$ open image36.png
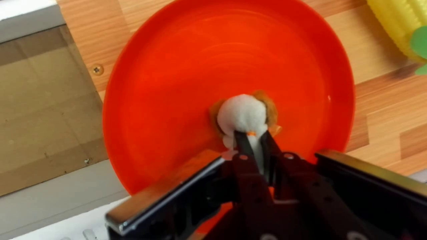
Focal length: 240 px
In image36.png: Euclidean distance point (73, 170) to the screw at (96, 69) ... 7.6 in
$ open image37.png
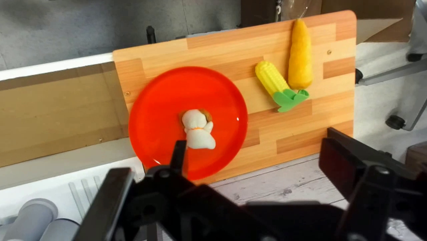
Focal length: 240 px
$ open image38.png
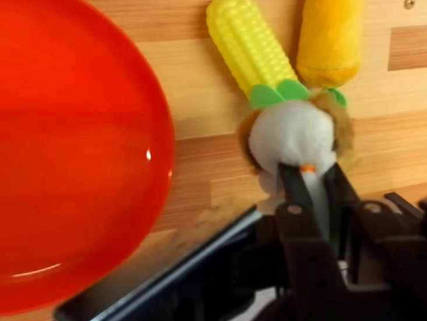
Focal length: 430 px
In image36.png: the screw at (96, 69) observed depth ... 7.0 in
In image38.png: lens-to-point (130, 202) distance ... 10.4 in
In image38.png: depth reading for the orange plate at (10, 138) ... 9.4 in
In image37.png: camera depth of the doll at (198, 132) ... 13.9 in
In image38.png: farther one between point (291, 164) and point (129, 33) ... point (129, 33)
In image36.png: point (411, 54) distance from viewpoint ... 7.2 in
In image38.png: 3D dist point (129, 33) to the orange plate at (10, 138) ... 3.4 in
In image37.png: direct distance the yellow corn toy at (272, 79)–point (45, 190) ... 15.6 in
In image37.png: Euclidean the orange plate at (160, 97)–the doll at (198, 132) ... 3.2 in
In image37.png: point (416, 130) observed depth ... 51.2 in
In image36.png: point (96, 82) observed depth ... 7.2 in
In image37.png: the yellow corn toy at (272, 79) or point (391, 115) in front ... the yellow corn toy at (272, 79)
